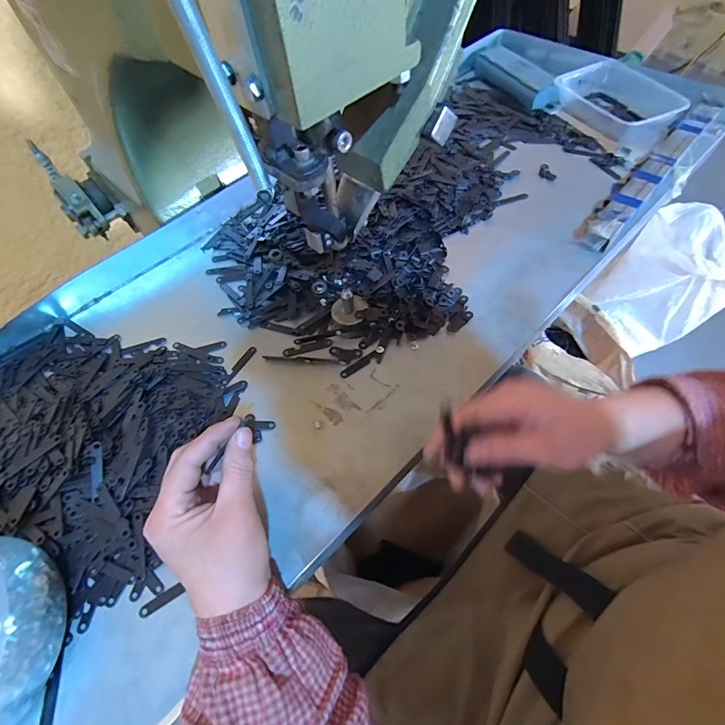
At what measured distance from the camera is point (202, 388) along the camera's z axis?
38.8 cm

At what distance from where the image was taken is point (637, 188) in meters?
0.473

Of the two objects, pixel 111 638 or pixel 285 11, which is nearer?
pixel 285 11

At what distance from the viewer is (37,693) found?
269 millimetres

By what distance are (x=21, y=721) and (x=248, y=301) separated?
377 mm

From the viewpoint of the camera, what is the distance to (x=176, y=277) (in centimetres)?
48.2

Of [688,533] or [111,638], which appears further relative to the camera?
[688,533]

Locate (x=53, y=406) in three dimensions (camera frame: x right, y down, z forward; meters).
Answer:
(-0.298, 0.042, 0.379)

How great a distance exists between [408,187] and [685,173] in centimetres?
36.0

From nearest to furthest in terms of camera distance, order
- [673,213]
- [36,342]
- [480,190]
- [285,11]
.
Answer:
1. [285,11]
2. [36,342]
3. [480,190]
4. [673,213]

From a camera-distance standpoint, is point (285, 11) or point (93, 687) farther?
point (93, 687)

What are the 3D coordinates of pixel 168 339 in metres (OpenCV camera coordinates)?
(-0.214, -0.026, 0.433)

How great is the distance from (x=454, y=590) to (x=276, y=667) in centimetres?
31.5

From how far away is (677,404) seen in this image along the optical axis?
0.295 meters

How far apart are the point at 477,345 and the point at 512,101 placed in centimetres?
46.6

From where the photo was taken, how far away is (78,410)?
37.2 cm

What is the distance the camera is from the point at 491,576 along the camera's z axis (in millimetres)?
501

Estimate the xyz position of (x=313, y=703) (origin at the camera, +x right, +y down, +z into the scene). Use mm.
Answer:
(-30, 207, 238)

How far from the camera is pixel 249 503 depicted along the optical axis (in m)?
0.261

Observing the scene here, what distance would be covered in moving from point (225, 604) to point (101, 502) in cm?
16.2

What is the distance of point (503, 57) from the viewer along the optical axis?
0.659m

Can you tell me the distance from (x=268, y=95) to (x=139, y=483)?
12.21 inches

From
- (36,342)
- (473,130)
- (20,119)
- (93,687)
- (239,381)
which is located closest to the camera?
(93,687)
